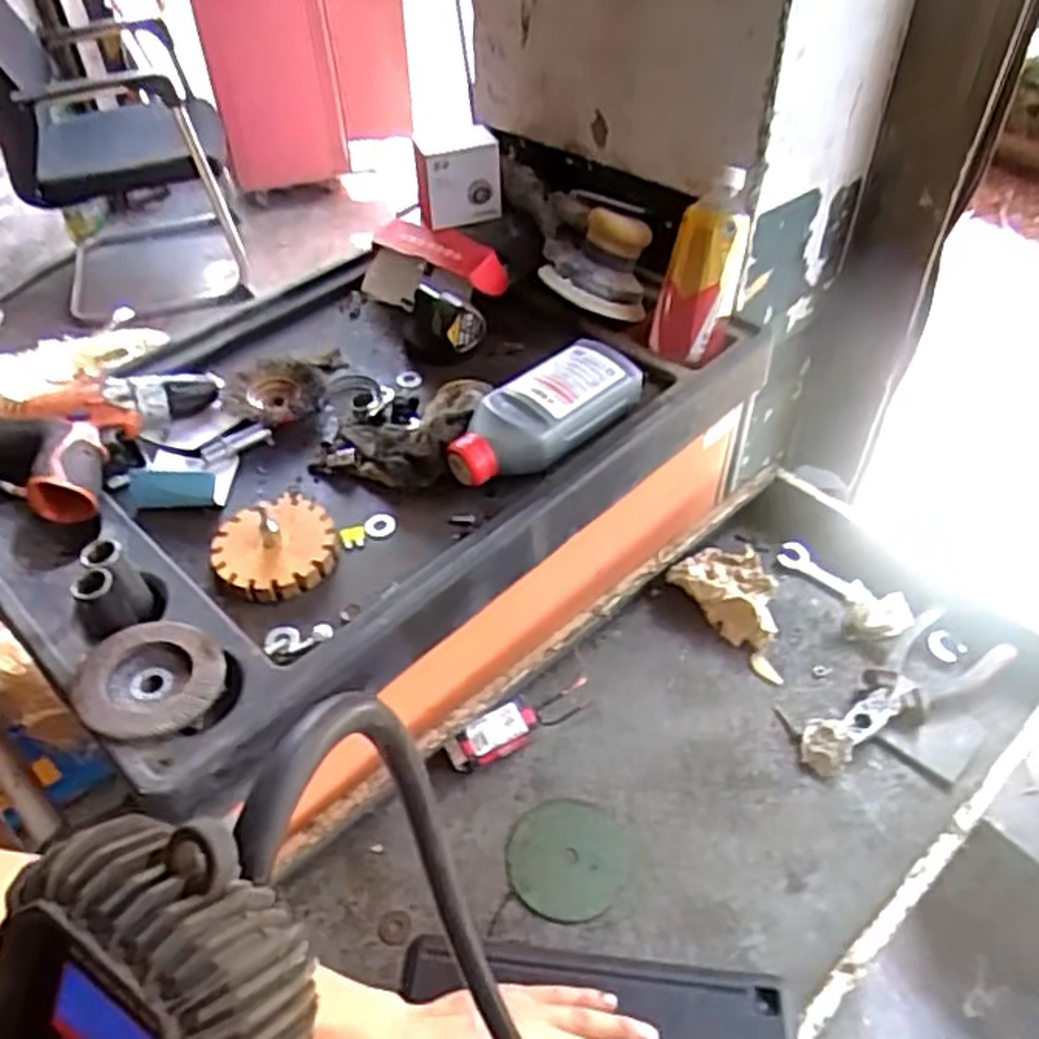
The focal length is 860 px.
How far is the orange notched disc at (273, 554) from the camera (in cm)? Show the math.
Edge pixels: (209, 549), (339, 549)
Physical size ≈ 9.6 cm
Size in the image = 339 − 209 = 130 px
Distance from the camera = focal length × physical size / size in the image = 860 × 9.6 / 130 = 63.5 cm
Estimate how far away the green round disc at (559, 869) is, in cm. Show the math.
Edge pixels: (566, 799), (566, 925)
Physical size ≈ 9.9 cm
Size in the image = 925 − 799 = 126 px
Distance from the camera = focal length × physical size / size in the image = 860 × 9.9 / 126 = 67.6 cm
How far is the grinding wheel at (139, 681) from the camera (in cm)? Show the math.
Edge pixels: (72, 682), (227, 682)
Physical size ≈ 10.0 cm
Size in the image = 227 − 72 = 155 px
Distance from the camera = focal length × physical size / size in the image = 860 × 10.0 / 155 = 55.5 cm
